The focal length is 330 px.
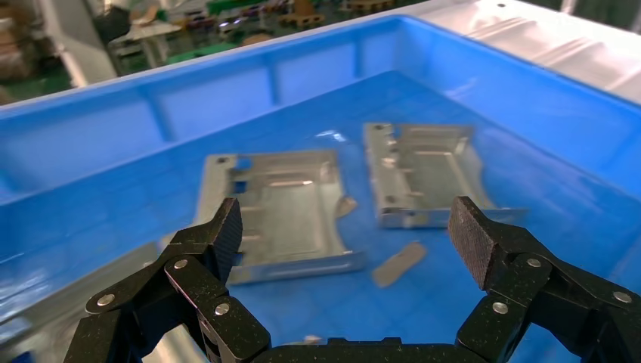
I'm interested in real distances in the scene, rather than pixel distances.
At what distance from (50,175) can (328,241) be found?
25.9 centimetres

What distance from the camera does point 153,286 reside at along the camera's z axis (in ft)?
0.334

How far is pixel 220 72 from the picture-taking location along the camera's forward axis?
13.47 inches

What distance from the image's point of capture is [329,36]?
403 mm

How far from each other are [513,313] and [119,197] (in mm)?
314

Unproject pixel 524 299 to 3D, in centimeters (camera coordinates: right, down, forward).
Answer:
(5.4, 3.0, 8.7)

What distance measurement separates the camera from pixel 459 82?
1.370 ft

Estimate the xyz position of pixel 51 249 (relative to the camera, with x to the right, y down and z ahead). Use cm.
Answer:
(-20.9, 5.0, 25.2)

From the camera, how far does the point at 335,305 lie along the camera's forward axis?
0.225 meters

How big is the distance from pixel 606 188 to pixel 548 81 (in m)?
0.118

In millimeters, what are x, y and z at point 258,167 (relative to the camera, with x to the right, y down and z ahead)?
(-59, -17, 307)

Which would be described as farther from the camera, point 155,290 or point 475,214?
point 475,214

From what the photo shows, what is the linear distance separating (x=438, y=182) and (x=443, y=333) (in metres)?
0.143

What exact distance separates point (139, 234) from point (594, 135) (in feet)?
1.384

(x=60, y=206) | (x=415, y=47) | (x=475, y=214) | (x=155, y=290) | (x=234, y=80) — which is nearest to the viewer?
(x=155, y=290)

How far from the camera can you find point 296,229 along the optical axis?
27.0cm

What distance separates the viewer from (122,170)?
32.1 cm

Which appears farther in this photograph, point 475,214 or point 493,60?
point 493,60

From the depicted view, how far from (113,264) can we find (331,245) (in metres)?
0.152

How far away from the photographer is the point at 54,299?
206 millimetres

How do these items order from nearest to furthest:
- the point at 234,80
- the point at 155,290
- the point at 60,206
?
the point at 155,290 < the point at 60,206 < the point at 234,80

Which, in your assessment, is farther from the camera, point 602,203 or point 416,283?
point 602,203

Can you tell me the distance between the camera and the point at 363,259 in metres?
0.246
